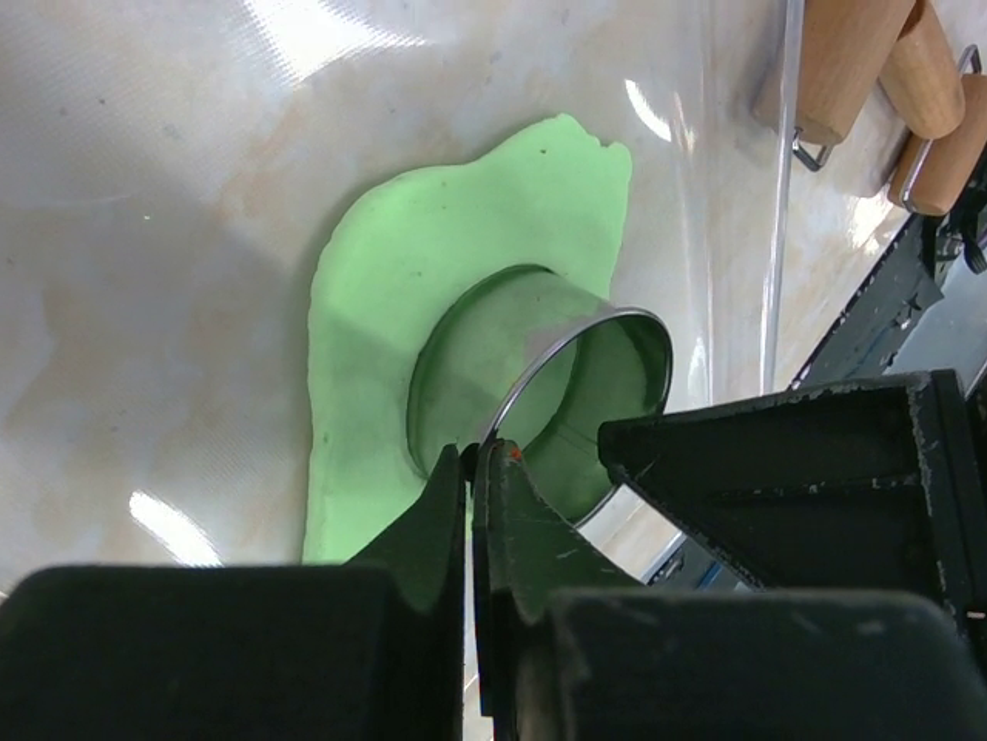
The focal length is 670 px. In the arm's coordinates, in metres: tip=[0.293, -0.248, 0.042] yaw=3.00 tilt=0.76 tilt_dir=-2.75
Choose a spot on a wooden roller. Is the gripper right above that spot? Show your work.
Wooden roller: at (919, 76)
Going straight down, the gripper lands at: (431, 418)
Error right in the picture ≈ 0.224 m
Error up in the picture ≈ 0.065 m
Picture right, in the arm's axes = (cos(yaw), sin(yaw)) = (cos(3.00), sin(3.00)) = (-0.990, 0.141)
Picture up, in the arm's axes = (-sin(yaw), cos(yaw)) = (-0.141, -0.990)
Move = error right × picture right + error up × picture up = 0.224 × (-0.990, 0.141) + 0.065 × (-0.141, -0.990) = (-0.231, -0.033) m
Goal = tip + move = (0.293, -0.248) + (-0.231, -0.033) = (0.062, -0.281) m
Length of the move = √((-0.231)² + (-0.033)²) = 0.233 m
Lined up (within 0.02 m)? 0.233 ≥ 0.02, so no
